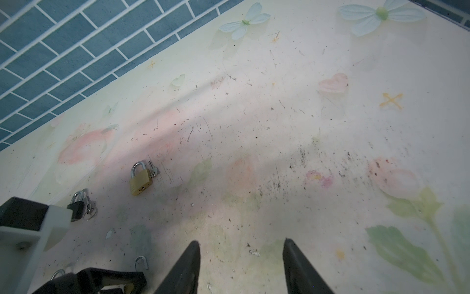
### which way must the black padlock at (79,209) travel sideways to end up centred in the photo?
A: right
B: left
A

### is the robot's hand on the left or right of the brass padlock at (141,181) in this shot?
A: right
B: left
A

